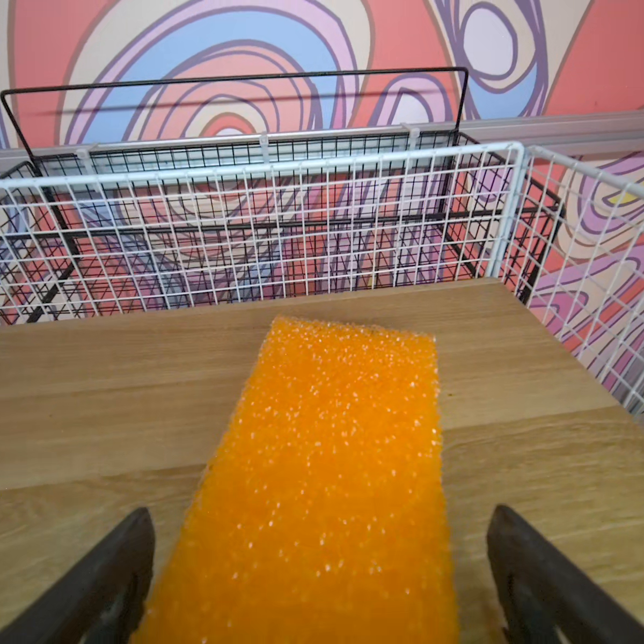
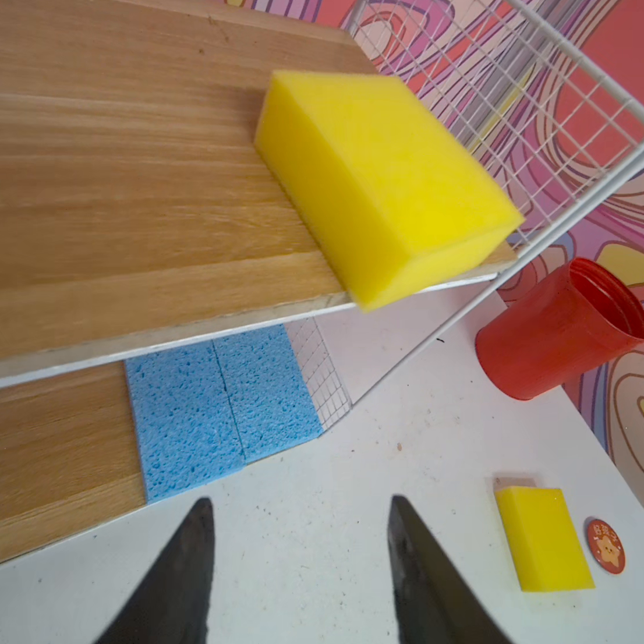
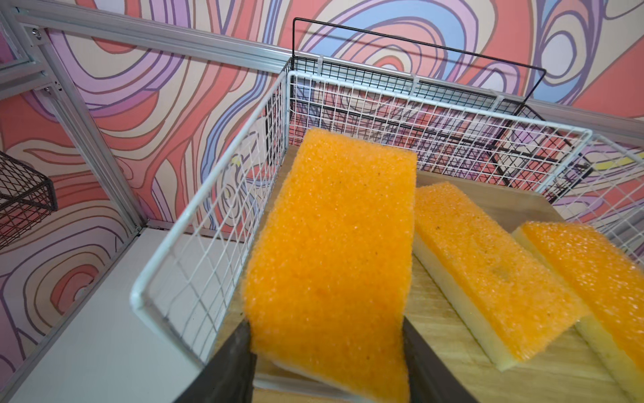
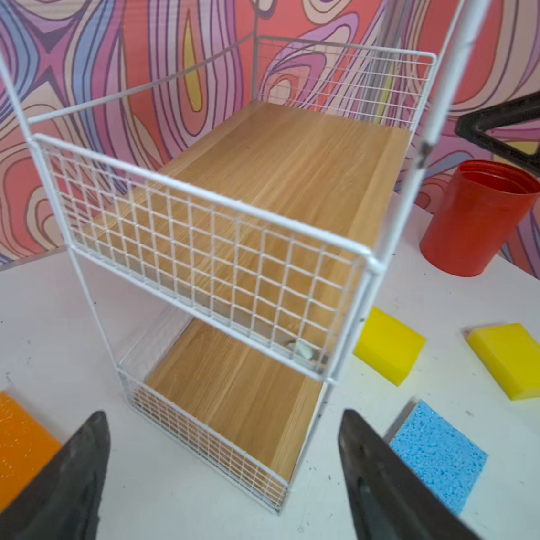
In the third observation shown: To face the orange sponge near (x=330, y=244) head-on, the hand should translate 0.1 inches to the right and 1.3 inches up.
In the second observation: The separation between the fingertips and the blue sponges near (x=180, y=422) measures 9.6 inches.
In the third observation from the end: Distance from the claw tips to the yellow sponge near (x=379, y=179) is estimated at 3.9 inches.
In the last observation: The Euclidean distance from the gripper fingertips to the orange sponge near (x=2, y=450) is 14.3 inches.
